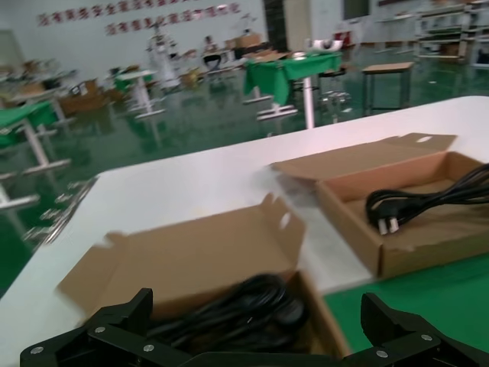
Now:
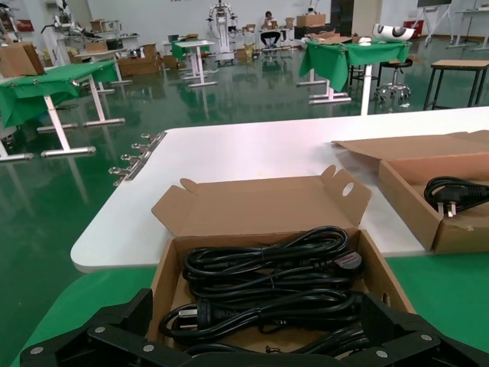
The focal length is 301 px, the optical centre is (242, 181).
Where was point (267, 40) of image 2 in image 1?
[209, 63]
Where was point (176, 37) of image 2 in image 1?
[117, 70]
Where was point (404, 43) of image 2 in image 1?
[335, 54]
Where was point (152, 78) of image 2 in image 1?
[98, 113]
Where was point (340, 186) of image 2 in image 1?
[277, 218]
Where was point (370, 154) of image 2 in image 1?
[307, 174]
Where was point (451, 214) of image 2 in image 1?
[393, 229]
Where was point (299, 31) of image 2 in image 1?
[238, 52]
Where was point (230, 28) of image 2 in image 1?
[171, 56]
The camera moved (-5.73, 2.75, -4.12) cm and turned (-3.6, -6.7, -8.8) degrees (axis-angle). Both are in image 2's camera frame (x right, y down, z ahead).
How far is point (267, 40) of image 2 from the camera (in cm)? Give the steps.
Same point in image 1: (209, 63)
Lens distortion: small
Without the rotation = (209, 63) rotated by (3.6, 6.7, 8.8) degrees = (264, 40)
Shift in x = 264 - 267 = -3 px, too small to triangulate
Depth: about 584.4 cm
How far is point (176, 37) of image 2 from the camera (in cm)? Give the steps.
Same point in image 1: (117, 70)
Lens distortion: small
Without the rotation = (117, 70) rotated by (3.6, 6.7, 8.8) degrees = (173, 38)
Shift in x = 173 - 176 = -3 px, too small to triangulate
Depth: about 599.1 cm
